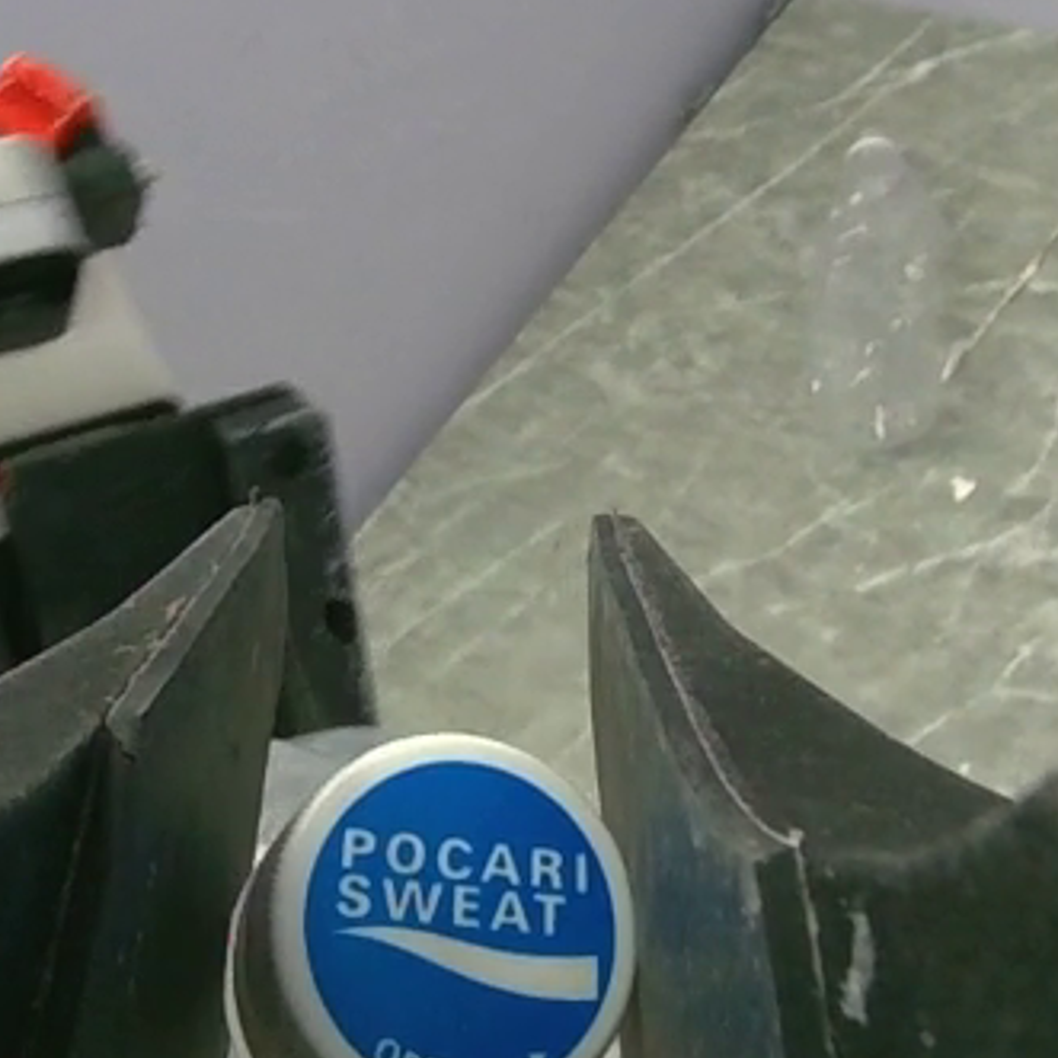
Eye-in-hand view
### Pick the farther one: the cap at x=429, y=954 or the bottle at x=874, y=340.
the bottle

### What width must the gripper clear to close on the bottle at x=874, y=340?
0.070 m

